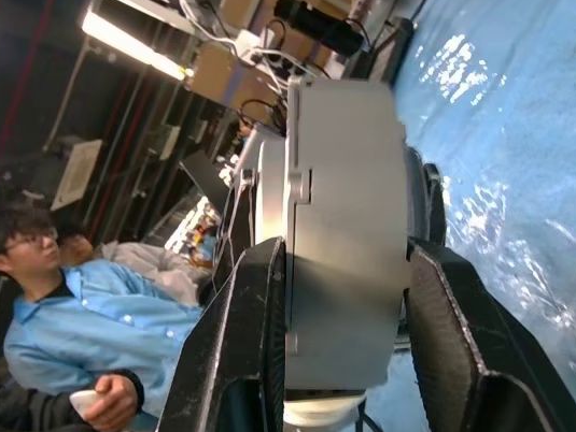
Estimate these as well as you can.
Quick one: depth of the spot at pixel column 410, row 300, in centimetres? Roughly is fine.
9 centimetres
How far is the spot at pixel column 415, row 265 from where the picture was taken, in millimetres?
85 millimetres
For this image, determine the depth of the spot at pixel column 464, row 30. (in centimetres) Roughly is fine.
46 centimetres
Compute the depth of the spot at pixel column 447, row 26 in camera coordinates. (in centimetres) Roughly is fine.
52 centimetres
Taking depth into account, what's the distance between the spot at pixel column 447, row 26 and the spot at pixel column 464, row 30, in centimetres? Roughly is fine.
8 centimetres
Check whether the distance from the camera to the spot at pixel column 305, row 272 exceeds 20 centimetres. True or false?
false
